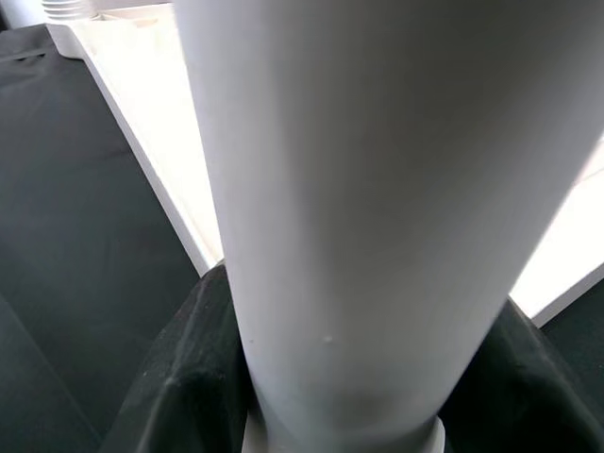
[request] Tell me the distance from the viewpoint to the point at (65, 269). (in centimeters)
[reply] 22.2
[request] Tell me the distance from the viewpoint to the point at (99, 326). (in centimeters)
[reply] 19.7
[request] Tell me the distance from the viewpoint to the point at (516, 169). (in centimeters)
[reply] 4.9
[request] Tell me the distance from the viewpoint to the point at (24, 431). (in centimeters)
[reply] 15.8
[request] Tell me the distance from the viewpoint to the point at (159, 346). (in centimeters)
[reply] 6.1
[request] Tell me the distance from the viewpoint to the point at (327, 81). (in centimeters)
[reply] 4.5
